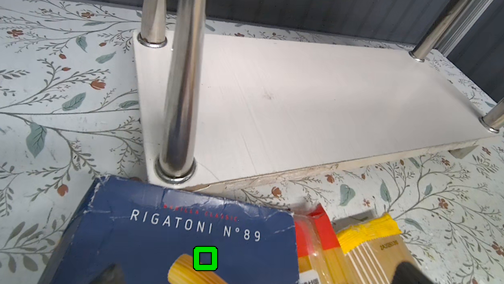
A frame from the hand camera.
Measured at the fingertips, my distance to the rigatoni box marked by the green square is 9.0 centimeters.
